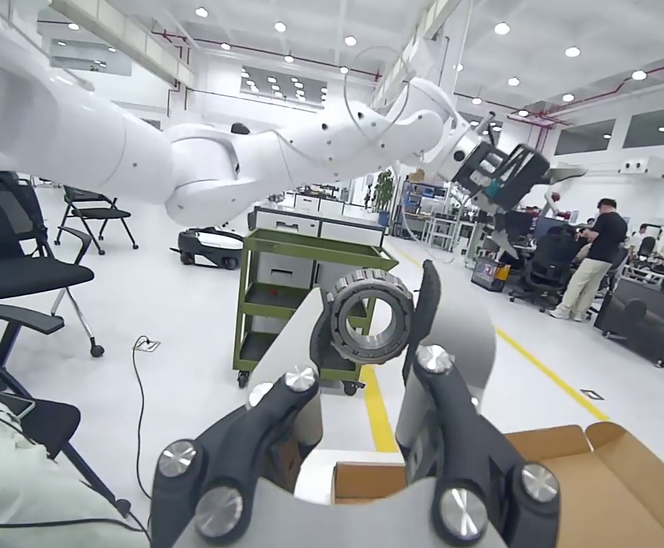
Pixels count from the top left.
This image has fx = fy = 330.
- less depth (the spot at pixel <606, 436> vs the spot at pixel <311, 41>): the spot at pixel <606, 436>
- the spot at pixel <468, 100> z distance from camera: 6.4 m
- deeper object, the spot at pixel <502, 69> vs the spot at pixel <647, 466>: the spot at pixel <502, 69>
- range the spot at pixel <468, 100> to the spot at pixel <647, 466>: 7.5 m
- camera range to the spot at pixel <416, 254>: 5.4 m
